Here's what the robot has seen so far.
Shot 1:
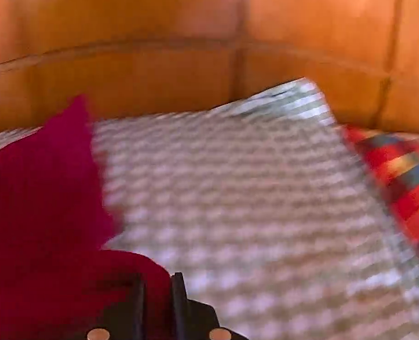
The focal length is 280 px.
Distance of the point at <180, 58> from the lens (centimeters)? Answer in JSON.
{"estimate_cm": 54.2}
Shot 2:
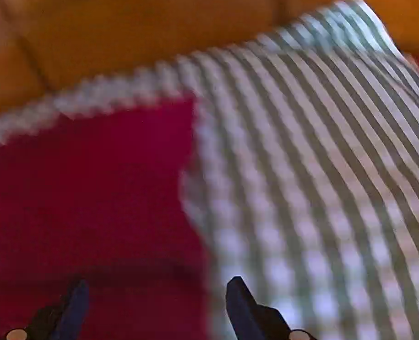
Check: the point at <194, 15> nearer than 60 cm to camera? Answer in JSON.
{"estimate": true}
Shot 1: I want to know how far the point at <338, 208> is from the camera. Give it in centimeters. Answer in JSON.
{"estimate_cm": 39.1}
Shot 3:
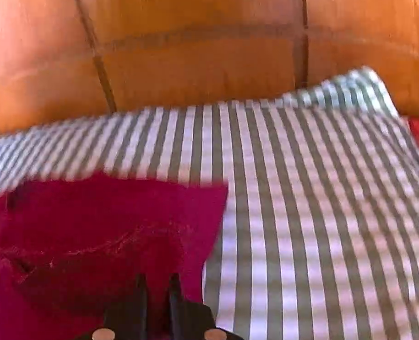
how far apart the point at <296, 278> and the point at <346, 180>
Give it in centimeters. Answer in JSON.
{"estimate_cm": 16.6}
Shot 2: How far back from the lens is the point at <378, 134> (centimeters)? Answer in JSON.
{"estimate_cm": 25.0}
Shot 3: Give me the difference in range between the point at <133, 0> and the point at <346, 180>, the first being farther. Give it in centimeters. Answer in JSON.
{"estimate_cm": 12.3}
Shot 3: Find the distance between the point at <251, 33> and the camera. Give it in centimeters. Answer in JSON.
{"estimate_cm": 49.2}
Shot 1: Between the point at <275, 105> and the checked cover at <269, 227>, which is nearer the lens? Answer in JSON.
{"estimate": "checked cover at <269, 227>"}
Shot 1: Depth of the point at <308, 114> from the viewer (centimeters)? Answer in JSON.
{"estimate_cm": 60.8}
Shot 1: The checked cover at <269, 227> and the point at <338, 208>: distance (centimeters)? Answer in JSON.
{"estimate_cm": 12.5}
